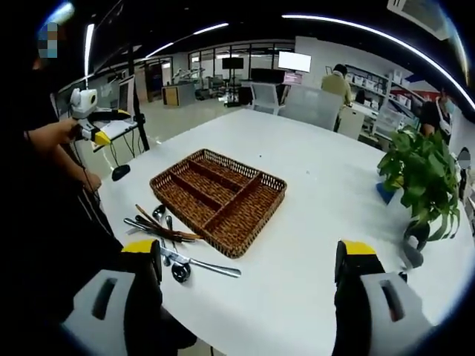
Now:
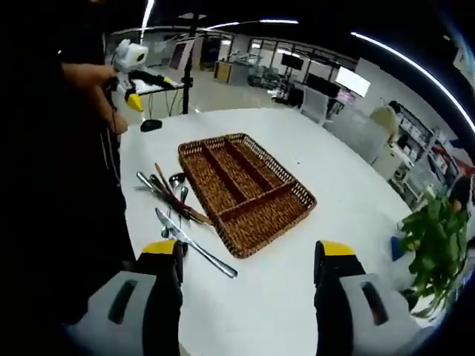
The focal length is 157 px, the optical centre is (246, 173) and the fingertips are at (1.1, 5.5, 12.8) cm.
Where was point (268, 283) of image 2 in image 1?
[270, 270]
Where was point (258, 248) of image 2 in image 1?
[247, 242]
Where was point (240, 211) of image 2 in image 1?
[221, 218]
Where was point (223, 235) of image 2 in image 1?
[214, 243]
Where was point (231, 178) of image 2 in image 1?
[203, 192]
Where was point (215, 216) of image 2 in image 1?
[200, 229]
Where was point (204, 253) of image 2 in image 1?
[205, 265]
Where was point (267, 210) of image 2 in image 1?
[245, 208]
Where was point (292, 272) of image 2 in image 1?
[288, 252]
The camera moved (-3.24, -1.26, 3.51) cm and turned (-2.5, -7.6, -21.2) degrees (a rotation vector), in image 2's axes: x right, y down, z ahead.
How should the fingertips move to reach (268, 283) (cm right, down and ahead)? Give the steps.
Match in image 1: (270, 270)
Lens distortion: too large to triangulate
Depth ≈ 26.0 cm
Right of the camera ≈ 4.5 cm
Down from the camera ≈ 22.6 cm
From the fingertips = (right, down, depth) - fingertips = (4.5, 22.6, 26.0) - (1.1, 5.5, 12.8) = (3.4, 17.1, 13.2) cm
Would closing now pinch that exact spot? no
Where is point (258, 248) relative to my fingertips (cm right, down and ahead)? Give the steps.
Match in image 1: (247, 242)
Lens distortion: too large to triangulate
Depth ≈ 27.8 cm
Right of the camera ≈ 2.4 cm
Down from the camera ≈ 14.5 cm
From the fingertips = (right, down, depth) - fingertips = (2.4, 14.5, 27.8) - (1.1, 5.5, 12.8) = (1.3, 9.0, 15.0) cm
Would closing now pinch that exact spot? no
